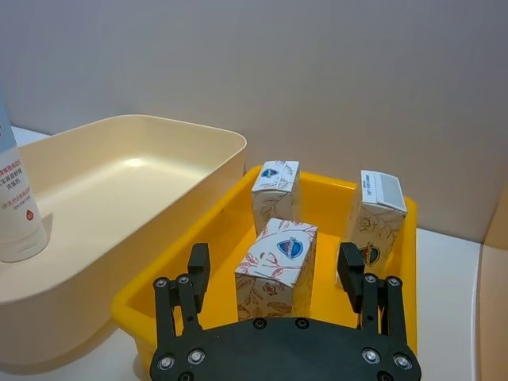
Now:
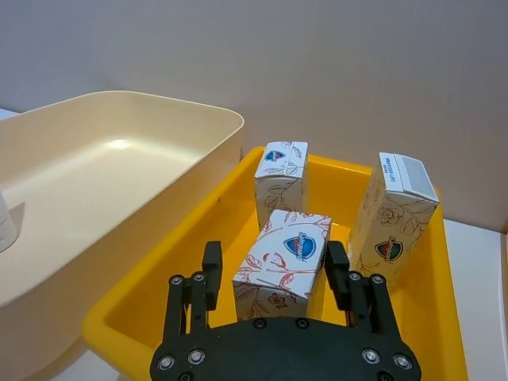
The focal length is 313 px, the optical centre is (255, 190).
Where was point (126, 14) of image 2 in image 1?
[144, 49]
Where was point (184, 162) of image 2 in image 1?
[192, 178]
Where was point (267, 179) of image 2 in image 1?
[262, 193]
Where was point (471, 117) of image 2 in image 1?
[446, 139]
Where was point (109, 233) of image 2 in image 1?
[130, 236]
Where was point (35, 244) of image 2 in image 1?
[62, 249]
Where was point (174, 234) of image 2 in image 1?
[183, 238]
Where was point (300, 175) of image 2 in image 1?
[290, 189]
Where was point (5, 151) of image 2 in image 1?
[37, 168]
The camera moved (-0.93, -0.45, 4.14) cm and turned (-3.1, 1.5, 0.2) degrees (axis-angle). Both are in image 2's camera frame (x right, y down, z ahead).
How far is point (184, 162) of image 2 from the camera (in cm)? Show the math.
Match in image 1: (192, 178)
Lens distortion: small
Without the rotation = (192, 178) rotated by (3.1, -1.5, -0.2) degrees = (183, 161)
Disparity in x = 183 - 184 = -1 px, too small to triangulate
Estimated depth ≈ 43.8 cm
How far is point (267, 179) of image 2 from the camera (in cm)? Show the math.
Match in image 1: (262, 193)
Lens distortion: small
Without the rotation = (262, 193) rotated by (3.1, -1.5, -0.2) degrees = (254, 176)
Disparity in x = 254 - 267 = -13 px
Pixels from centre = 254 - 255 = -1 px
Depth = (focal length · move right - pixels from centre · move ahead) / disparity = (313 · (-0.93) - (-1) · 4.14) / (-13) = (-291.09 - (-4.14)) / (-13) = -286.95 / (-13) = 22.1 cm
